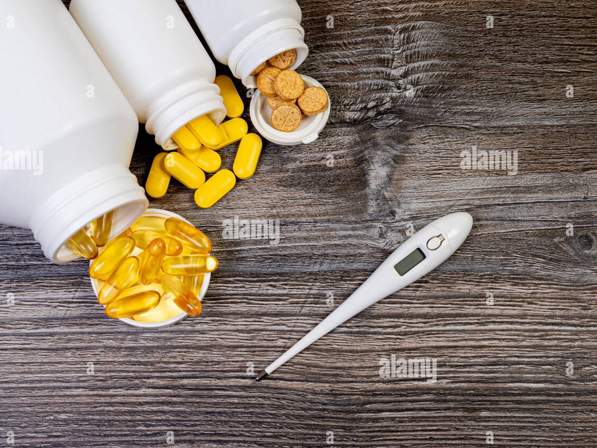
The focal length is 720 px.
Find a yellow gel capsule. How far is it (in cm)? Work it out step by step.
Position in the image: (132, 304)
Opposite edges: (105, 312), (158, 296)
Size in the image = sqrt((158 - 105)**2 + (312 - 296)**2) = 55 px
Real size ~ 2.5 cm
Depth = focal length * real size / size in the image = 720 * 2.5 / 55 = 32.7 cm
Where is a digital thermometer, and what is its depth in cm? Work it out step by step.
Position in the image: (391, 275)
Opposite edges: (255, 379), (469, 217)
Size in the image = sqrt((469 - 255)**2 + (379 - 217)**2) = 268 px
Real size ~ 12.4 cm
Depth = focal length * real size / size in the image = 720 * 12.4 / 268 = 33.3 cm
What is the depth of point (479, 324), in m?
0.346
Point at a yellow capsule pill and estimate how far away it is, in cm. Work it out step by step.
Position in the image: (190, 265)
Opposite edges: (162, 267), (218, 262)
Size in the image = sqrt((218 - 162)**2 + (267 - 262)**2) = 56 px
Real size ~ 2.5 cm
Depth = focal length * real size / size in the image = 720 * 2.5 / 56 = 32.1 cm
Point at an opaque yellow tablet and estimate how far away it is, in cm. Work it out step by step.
Position in the image: (157, 177)
Opposite edges: (155, 197), (161, 152)
Size in the image = sqrt((161 - 155)**2 + (197 - 152)**2) = 45 px
Real size ~ 2.1 cm
Depth = focal length * real size / size in the image = 720 * 2.1 / 45 = 33.6 cm
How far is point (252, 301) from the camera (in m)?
0.346
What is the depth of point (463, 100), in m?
0.348
